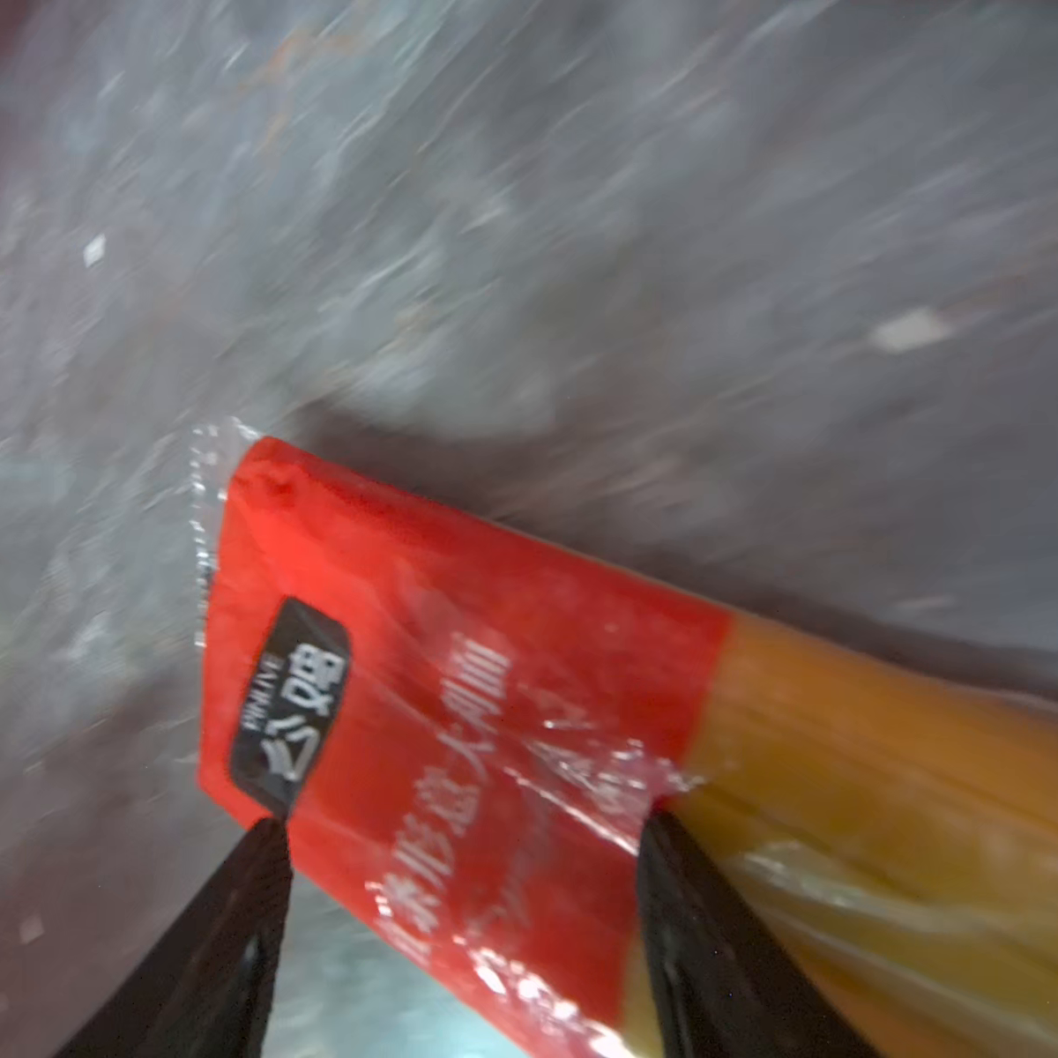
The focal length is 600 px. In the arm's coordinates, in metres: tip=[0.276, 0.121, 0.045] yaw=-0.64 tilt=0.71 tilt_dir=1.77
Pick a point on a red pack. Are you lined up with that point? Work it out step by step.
Red pack: pixel (443, 659)
Where the gripper would land, going straight down: (468, 835)
Offset right in the picture ≈ -0.007 m
Offset up in the picture ≈ 0.026 m
Picture right, in the arm's axes = (cos(yaw), sin(yaw)) = (cos(-0.64), sin(-0.64)) = (0.802, -0.597)
Picture up, in the arm's axes = (-sin(yaw), cos(yaw)) = (0.597, 0.802)
Move = offset right × picture right + offset up × picture up = -0.007 × (0.802, -0.597) + 0.026 × (0.597, 0.802) = (0.010, 0.025) m
Goal = tip + move = (0.276, 0.121) + (0.010, 0.025) = (0.286, 0.146) m
Length of the move = √(0.010² + 0.025²) = 0.027 m
Lined up (within 0.02 m)? 0.027 ≥ 0.02, so no
